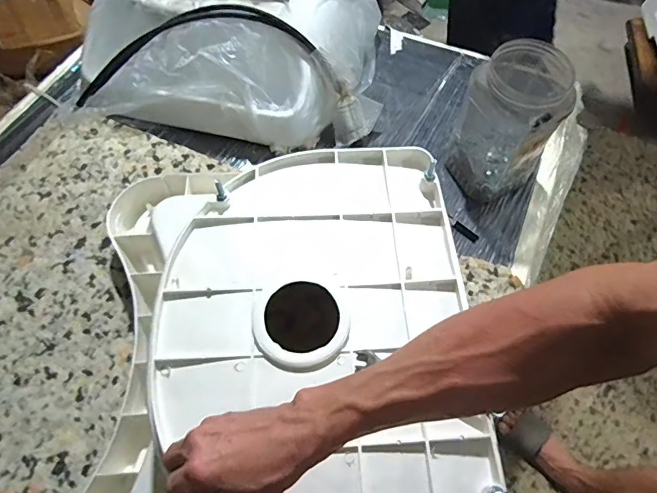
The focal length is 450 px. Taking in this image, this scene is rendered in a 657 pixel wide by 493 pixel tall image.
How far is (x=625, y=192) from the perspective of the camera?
1.474m

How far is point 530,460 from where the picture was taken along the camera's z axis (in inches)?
43.42

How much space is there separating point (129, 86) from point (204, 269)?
55.4 cm

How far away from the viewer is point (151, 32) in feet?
2.998

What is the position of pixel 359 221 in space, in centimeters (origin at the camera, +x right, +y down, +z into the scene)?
(4.1, -3.2, 59.6)

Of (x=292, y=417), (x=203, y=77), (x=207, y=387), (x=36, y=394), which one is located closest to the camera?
(x=292, y=417)

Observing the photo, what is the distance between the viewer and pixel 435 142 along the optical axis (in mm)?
1014

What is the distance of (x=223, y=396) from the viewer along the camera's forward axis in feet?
1.611

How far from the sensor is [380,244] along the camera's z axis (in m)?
0.585

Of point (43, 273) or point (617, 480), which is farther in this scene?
point (617, 480)

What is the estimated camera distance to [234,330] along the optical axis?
525 mm

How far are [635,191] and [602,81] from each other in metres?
0.566

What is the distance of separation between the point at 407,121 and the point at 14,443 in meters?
0.939

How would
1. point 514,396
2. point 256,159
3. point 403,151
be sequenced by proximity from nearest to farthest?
point 514,396, point 403,151, point 256,159

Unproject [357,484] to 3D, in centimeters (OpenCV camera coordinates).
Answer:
(2.9, 23.7, 45.7)

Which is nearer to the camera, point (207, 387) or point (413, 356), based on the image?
point (413, 356)

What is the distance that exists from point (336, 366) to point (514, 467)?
0.842 meters

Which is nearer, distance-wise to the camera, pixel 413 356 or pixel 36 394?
pixel 413 356

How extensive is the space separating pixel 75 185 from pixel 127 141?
13.6 cm

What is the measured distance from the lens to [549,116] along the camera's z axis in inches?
28.49

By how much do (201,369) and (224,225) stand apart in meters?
0.183

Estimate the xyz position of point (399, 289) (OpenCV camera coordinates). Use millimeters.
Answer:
(87, 53, 555)

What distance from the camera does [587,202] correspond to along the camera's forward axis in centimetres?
145.2
